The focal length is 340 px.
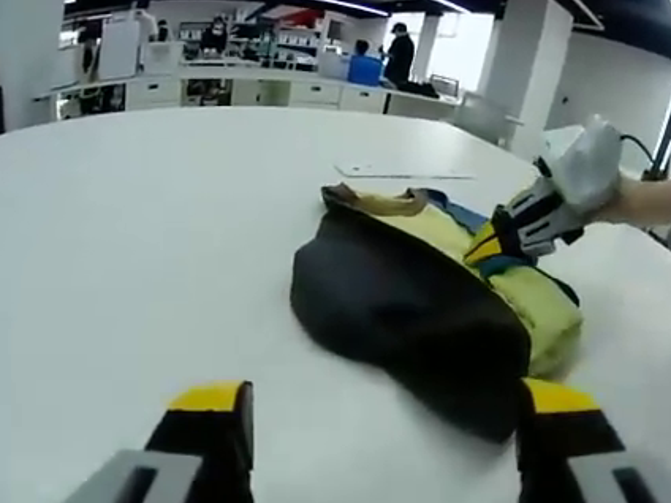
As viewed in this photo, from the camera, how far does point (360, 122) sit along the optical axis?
3.063 ft

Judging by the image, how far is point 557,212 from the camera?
265 millimetres

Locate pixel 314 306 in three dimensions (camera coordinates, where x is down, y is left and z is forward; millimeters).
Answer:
(39, 16, 236)

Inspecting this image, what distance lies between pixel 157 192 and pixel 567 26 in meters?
5.287

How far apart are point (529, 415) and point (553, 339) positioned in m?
0.146

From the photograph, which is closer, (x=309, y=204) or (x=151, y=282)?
(x=151, y=282)

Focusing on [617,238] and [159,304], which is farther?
[617,238]

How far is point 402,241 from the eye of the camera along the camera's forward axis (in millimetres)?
269

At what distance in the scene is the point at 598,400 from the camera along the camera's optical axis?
0.188 meters

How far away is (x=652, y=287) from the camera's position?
0.358 meters

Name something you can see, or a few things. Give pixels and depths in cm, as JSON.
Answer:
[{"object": "desk", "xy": [97, 269], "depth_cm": 25.0}, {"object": "garment", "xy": [429, 293], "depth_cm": 22.3}]

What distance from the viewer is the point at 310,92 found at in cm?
220.2

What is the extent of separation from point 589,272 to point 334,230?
1.174ft

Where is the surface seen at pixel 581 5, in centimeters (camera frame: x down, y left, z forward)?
(-324.4, -304.9, 250.9)

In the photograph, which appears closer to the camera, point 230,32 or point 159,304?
point 159,304

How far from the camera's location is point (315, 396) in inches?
7.53

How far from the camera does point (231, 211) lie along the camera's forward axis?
372 mm
